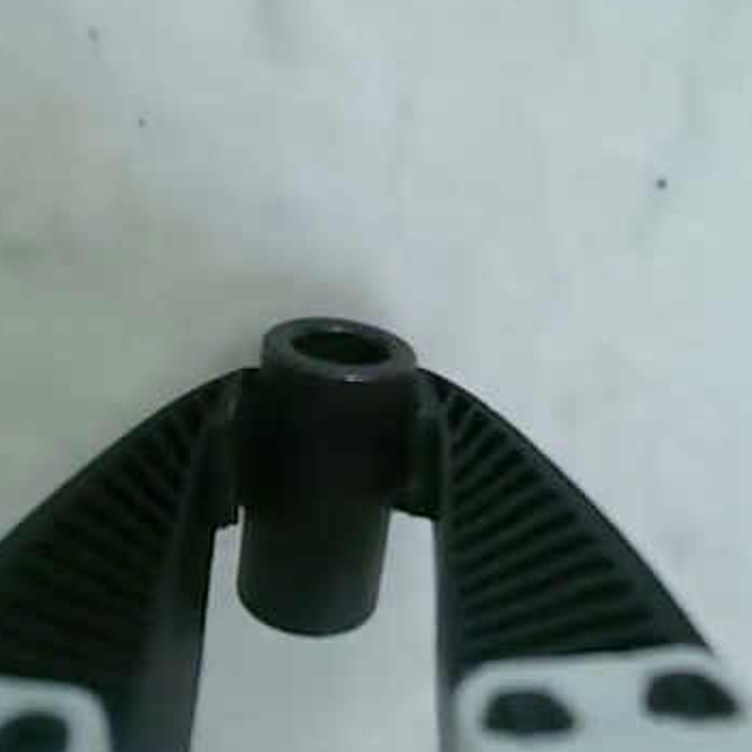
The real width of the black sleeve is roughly 21 mm.
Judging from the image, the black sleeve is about 39 mm long.
